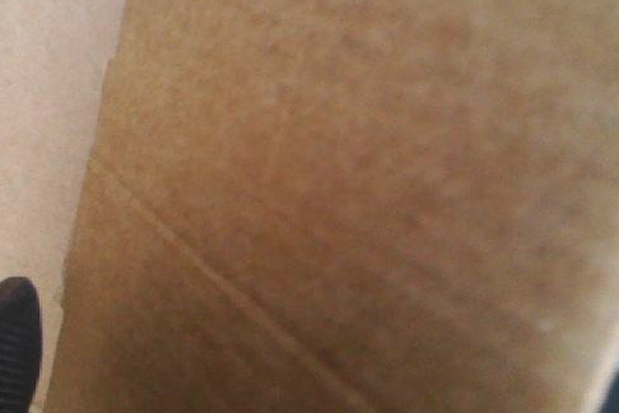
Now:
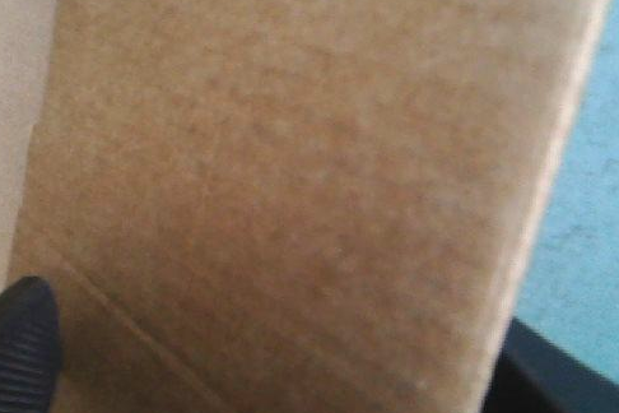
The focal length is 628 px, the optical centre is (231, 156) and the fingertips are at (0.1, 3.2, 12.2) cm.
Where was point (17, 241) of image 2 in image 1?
[87, 181]
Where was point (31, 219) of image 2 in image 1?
[102, 157]
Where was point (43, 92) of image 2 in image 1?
[120, 24]
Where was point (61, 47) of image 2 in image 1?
out of view
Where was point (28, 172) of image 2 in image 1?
[102, 108]
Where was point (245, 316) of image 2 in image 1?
[327, 252]
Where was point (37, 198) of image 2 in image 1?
[109, 134]
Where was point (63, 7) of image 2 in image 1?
out of view
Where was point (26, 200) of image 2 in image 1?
[97, 138]
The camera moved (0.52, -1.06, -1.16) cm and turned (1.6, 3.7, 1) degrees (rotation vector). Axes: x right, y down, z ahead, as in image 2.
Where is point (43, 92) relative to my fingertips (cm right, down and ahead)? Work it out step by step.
Match in image 1: (120, 24)
Lens distortion: small
Without the rotation = (120, 24) rotated by (-1.6, -3.7, -1) degrees = (76, 43)
Shift in y = 43 - 92 = -49 px
Pixels from centre = 43 - 156 = -113 px
Depth = (focal length · move down - pixels from centre · move ahead) / shift = (628 · (-1.06) - (-113) · (-1.16)) / (-49) = (-665.68 - 131.08) / (-49) = -796.76 / (-49) = 16.3 cm
Right of the camera = (x - centre x) · depth / focal length = (43 - 231) · 16.3 / 628 = -4.9 cm
Down from the camera = (y - centre y) · depth / focal length = (92 - 156) · 16.3 / 628 = -1.7 cm
Offset = (right, down, depth) - fingertips = (-4.9, -1.7, 16.3) - (0.1, 3.2, 12.2) = (-5.0, -4.9, 4.1) cm
Is that point where the fingertips would close? no
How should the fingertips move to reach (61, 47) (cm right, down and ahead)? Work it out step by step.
Match in image 1: out of view, so can't triangulate
Depth by eye ≈ 16.1 cm
Right of the camera = (x - centre x) · depth / focal length = (61 - 231) · 16.1 / 628 = -4.4 cm
Down from the camera = (y - centre y) · depth / focal length = (47 - 156) · 16.1 / 628 = -2.8 cm
Offset = (right, down, depth) - fingertips = (-4.4, -2.8, 16.1) - (0.1, 3.2, 12.2) = (-4.5, -6.0, 3.9) cm
Is that point where the fingertips would close? no
